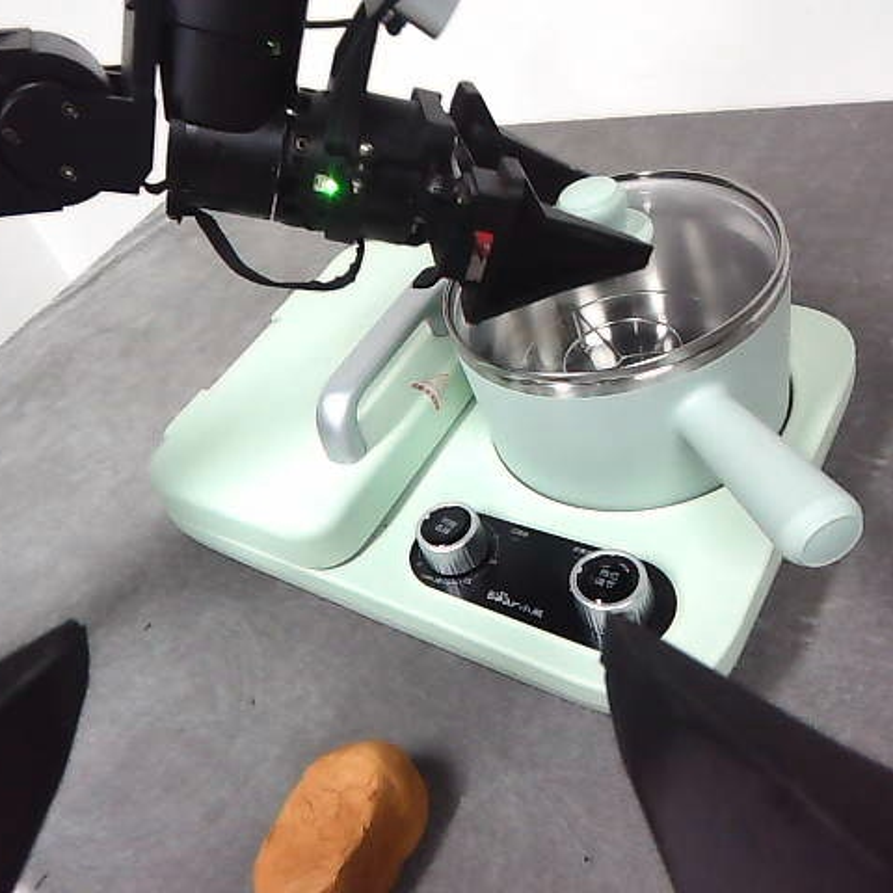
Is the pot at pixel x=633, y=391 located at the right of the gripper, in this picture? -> yes
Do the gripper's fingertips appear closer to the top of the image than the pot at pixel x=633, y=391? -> No.
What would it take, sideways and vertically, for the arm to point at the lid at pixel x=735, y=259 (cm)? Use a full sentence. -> The end effector points straight at the lid at pixel x=735, y=259 after shifting 17.7 centimetres right and 1.2 centimetres up.
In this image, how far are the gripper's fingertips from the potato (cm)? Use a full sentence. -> The gap between the jaw tips and the potato is about 27.4 centimetres.
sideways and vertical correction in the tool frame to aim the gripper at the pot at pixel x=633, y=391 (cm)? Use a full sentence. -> The in-plane displacement from the gripper axis to the pot at pixel x=633, y=391 amounts to 12.1 centimetres right and 3.5 centimetres down.
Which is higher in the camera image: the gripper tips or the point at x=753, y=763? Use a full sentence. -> In the camera image, the gripper tips appear higher than the point at x=753, y=763.
